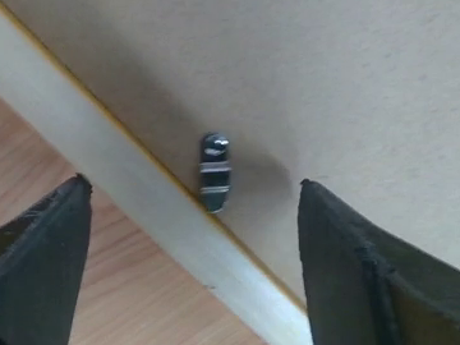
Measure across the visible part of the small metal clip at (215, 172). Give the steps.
Physical size ≈ 2.5 cm
Edges: (215, 133), (215, 212)
Apparent size = 212 - 133 = 79 px
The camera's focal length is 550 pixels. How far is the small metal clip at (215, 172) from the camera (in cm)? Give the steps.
Distance = focal length × physical size / apparent size = 550 × 2.5 / 79 = 17.4 cm
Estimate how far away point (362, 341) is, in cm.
9.5
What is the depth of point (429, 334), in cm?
6.8
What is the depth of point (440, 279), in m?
0.08
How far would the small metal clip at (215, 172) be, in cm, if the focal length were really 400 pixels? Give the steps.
Distance = focal length × physical size / apparent size = 400 × 2.5 / 79 = 12.7 cm
